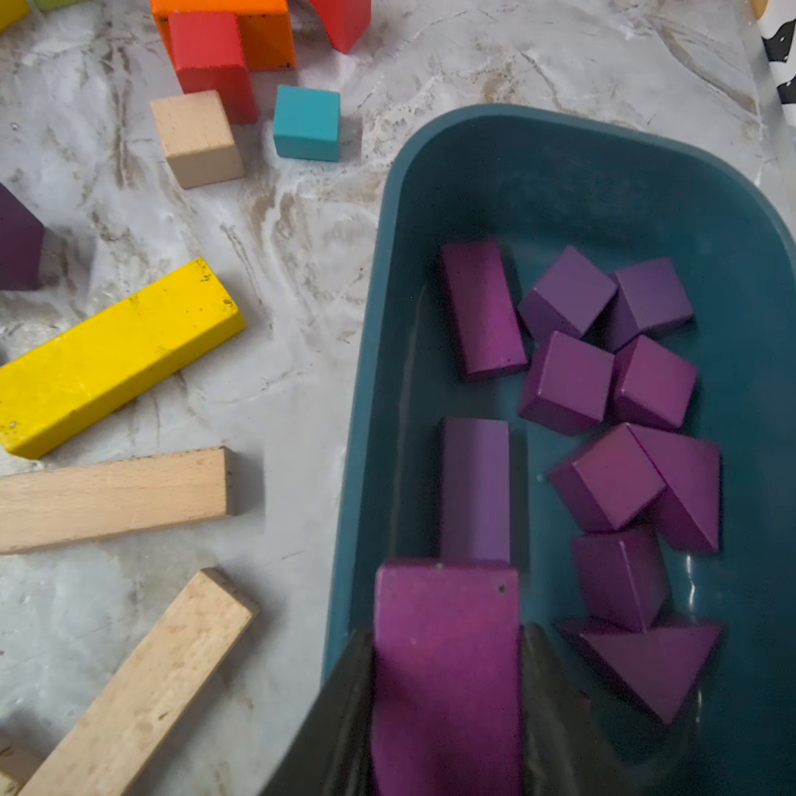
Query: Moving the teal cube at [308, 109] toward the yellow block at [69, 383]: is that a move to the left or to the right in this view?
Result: Left
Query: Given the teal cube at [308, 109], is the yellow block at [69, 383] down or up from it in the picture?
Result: Down
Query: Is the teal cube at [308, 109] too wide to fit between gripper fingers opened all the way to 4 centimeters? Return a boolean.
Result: False
